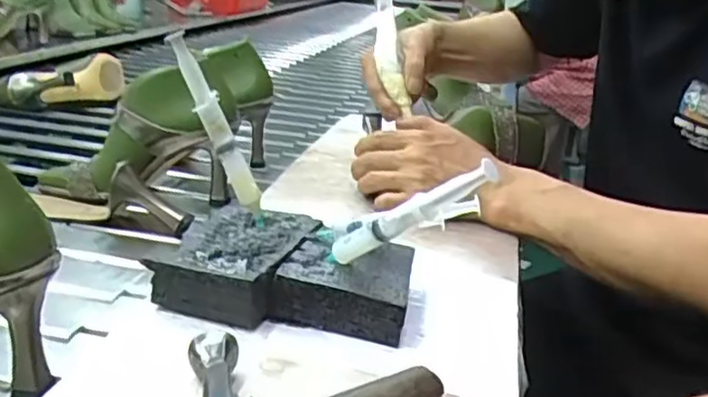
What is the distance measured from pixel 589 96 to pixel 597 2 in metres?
1.644

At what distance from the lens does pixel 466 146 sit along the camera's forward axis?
0.683 m

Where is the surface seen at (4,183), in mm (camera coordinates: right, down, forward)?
(-204, -9, 412)

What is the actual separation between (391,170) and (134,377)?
29.7 centimetres

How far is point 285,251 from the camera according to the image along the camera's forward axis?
49.0cm

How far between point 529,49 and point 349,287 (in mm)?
602

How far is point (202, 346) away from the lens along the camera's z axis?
0.390 meters

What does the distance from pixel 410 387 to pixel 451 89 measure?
68.3 centimetres

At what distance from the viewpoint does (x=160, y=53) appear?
73.81 inches

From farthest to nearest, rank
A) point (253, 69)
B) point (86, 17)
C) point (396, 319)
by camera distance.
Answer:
point (86, 17) → point (253, 69) → point (396, 319)

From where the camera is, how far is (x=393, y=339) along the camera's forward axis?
44.7 cm

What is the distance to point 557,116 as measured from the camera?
2.416m

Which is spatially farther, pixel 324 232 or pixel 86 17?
pixel 86 17

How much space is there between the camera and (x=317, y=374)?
41.2 centimetres

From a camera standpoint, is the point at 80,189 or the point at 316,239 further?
the point at 80,189

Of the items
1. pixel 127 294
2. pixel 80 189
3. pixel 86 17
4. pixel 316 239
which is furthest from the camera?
pixel 86 17

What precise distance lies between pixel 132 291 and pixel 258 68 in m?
0.385

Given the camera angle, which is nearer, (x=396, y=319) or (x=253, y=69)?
(x=396, y=319)

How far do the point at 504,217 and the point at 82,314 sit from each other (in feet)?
1.217

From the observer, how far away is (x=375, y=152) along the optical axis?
0.693 metres

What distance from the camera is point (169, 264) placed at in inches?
17.99

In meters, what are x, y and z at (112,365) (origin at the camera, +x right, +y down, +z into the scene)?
(-0.177, 0.122, 0.516)

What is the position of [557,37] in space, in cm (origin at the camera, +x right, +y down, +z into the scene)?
(27.6, -21.9, 95.8)
